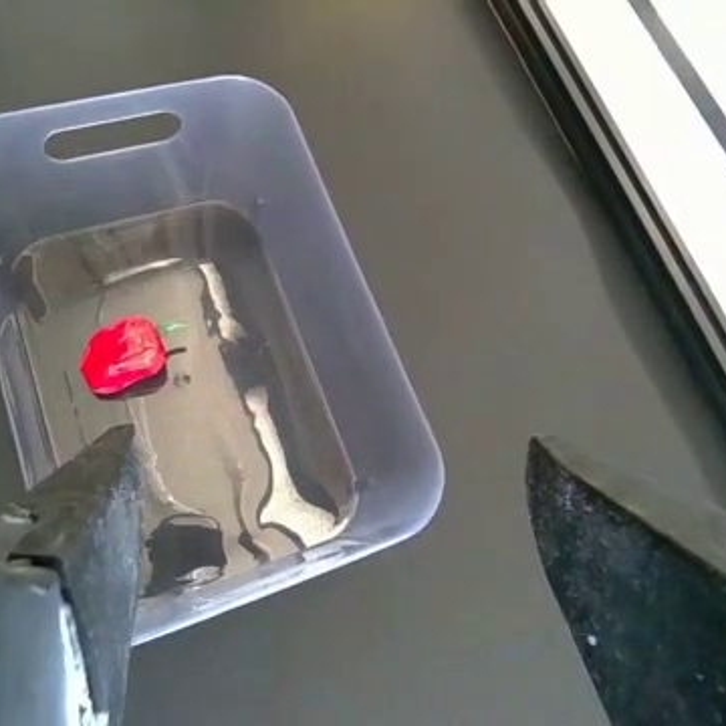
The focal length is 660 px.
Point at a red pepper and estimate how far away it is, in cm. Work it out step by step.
Location: (126, 355)
Edges: (83, 375), (160, 336)
Size in pixels = √((160 − 83)² + (375 − 336)²) = 86 px
Real size ≈ 3.9 cm
Depth = focal length × real size ÷ size in pixels = 660 × 3.9 ÷ 86 = 29.9 cm
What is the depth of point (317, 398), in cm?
31.6
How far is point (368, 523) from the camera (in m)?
0.27
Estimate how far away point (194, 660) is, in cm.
27.0
